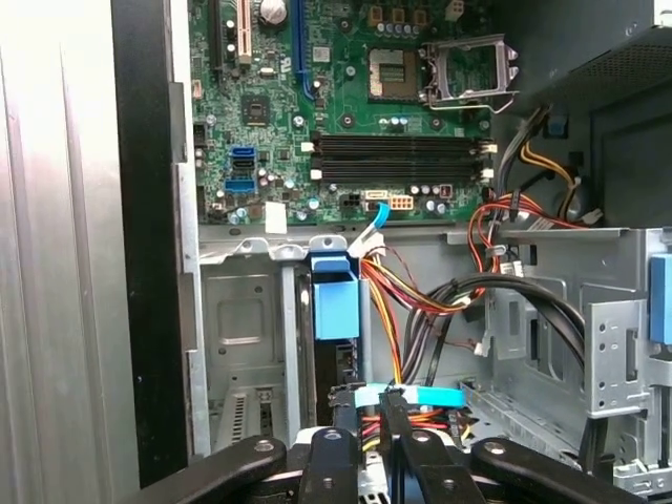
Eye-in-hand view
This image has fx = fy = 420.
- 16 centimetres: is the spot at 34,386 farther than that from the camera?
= Yes.
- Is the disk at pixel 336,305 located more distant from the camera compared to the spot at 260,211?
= No.
